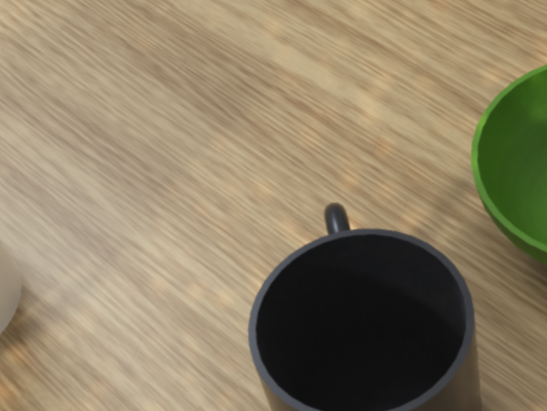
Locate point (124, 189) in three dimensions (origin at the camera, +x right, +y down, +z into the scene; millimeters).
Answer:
(-78, -8, 622)

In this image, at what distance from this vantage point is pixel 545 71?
0.565 m

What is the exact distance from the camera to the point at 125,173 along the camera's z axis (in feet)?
2.064

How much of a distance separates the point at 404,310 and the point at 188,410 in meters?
0.108

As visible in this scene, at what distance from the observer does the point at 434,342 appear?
0.519m

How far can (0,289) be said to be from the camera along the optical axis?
22.43 inches

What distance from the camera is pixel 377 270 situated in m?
0.492

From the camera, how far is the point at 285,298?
48.2cm

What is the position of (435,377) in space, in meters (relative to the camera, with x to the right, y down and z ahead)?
(0.071, 0.076, 0.517)

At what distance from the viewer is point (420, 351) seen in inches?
20.72

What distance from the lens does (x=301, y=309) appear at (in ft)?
1.627

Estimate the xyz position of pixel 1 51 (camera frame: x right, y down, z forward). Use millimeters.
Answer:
(-161, -91, 706)

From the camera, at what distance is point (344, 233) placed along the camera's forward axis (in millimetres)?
475
